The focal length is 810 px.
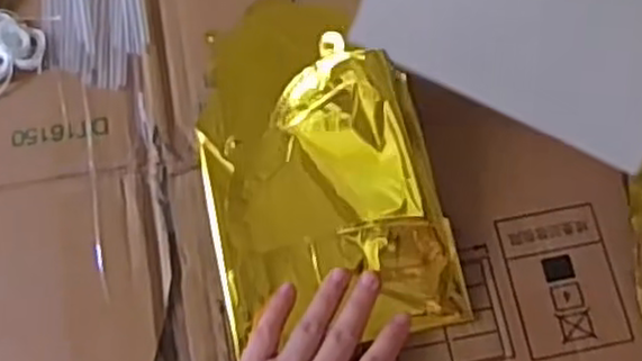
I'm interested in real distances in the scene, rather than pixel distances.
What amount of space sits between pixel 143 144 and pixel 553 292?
0.286 meters

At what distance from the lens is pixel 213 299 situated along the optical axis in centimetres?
51.6

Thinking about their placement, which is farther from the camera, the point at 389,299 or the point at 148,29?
the point at 148,29

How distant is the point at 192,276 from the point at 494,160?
210 millimetres

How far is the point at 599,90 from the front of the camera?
476 mm

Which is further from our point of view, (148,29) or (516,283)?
(148,29)

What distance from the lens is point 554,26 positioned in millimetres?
481

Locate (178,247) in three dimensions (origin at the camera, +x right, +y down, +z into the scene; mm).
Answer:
(-92, 44, 527)

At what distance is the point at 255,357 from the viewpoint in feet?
1.616

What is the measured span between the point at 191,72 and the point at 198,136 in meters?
0.050

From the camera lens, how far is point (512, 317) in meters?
0.511

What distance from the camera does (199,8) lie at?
582 mm

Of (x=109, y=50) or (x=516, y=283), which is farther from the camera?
(x=109, y=50)

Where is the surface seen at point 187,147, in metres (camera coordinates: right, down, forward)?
(-0.090, -0.022, 0.549)

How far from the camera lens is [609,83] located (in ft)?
1.549

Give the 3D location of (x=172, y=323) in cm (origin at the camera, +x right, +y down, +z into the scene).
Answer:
(-9.3, 9.0, 51.4)

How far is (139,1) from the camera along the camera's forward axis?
0.587 meters

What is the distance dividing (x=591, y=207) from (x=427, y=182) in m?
0.111

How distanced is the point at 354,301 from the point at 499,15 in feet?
0.646

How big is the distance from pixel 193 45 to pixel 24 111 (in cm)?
12.5

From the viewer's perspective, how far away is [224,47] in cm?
57.0
